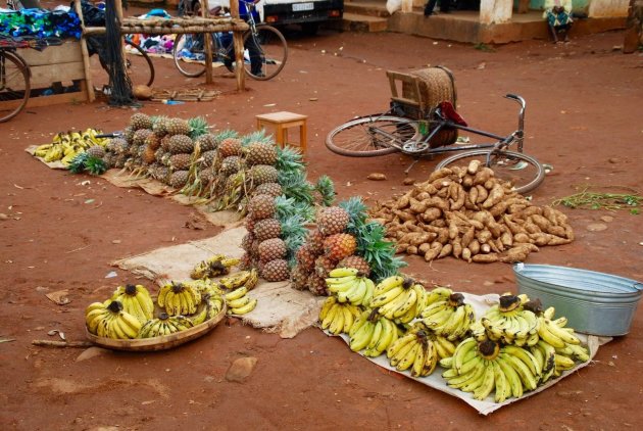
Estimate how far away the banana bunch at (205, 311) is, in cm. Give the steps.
Edges: (193, 324), (221, 295)
Physical size ≈ 28.1 cm
Apparent size = √((221 − 193)² + (324 − 295)²) = 40 px
Focal length ≈ 690 px
Depth = focal length × physical size / apparent size = 690 × 28.1 / 40 = 484.7 cm
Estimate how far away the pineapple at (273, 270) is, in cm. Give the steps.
Edges: (260, 270), (289, 270)
Physical size ≈ 22.7 cm
Apparent size = 289 − 260 = 29 px
Depth = focal length × physical size / apparent size = 690 × 22.7 / 29 = 540.1 cm
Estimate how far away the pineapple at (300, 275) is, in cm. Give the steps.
Edges: (298, 264), (298, 290)
Physical size ≈ 18.7 cm
Apparent size = 290 − 264 = 26 px
Depth = focal length × physical size / apparent size = 690 × 18.7 / 26 = 496.3 cm
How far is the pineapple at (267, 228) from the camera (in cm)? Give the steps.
Edges: (253, 229), (281, 229)
Physical size ≈ 22.2 cm
Apparent size = 281 − 253 = 28 px
Depth = focal length × physical size / apparent size = 690 × 22.2 / 28 = 547.1 cm
